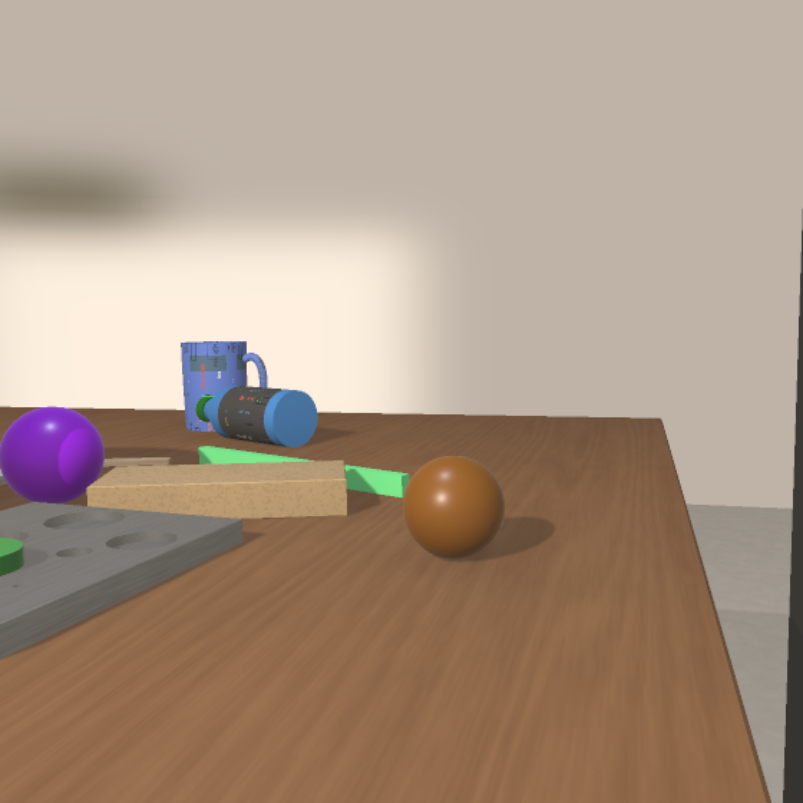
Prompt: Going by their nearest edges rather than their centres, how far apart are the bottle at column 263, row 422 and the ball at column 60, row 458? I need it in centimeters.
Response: 23.0

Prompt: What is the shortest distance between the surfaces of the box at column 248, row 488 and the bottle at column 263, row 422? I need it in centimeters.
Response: 21.6

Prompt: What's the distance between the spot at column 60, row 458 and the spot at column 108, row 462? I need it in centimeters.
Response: 19.4

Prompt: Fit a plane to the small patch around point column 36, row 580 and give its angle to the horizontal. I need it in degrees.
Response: 0

